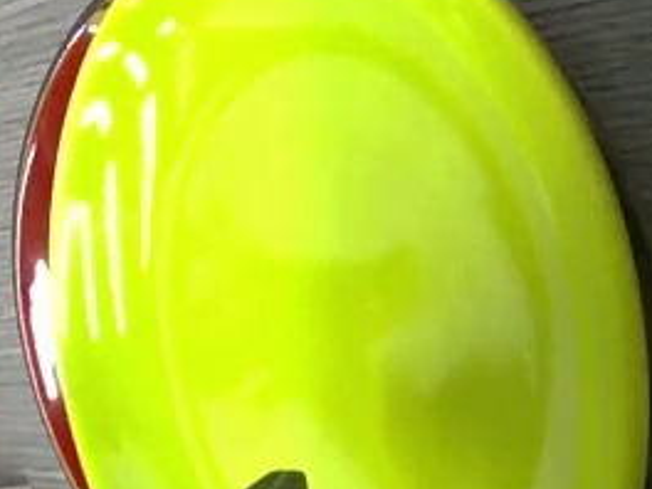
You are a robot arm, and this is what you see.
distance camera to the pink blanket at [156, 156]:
no pink blanket visible
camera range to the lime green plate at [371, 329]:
6.4 inches
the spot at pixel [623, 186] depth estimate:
6.3 inches
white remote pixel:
no white remote in view
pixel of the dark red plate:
[48, 366]
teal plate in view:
N
